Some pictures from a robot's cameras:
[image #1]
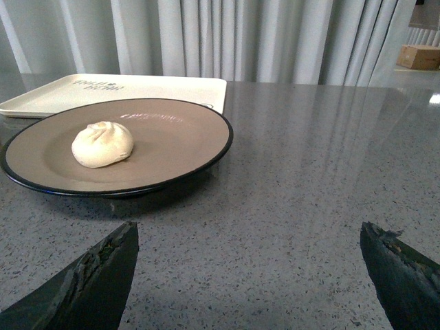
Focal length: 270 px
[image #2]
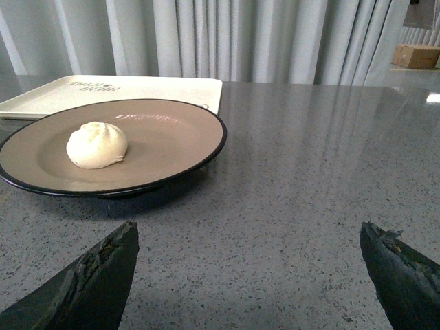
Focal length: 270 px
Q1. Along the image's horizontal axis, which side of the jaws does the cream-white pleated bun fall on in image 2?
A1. left

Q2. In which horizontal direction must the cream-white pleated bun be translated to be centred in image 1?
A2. right

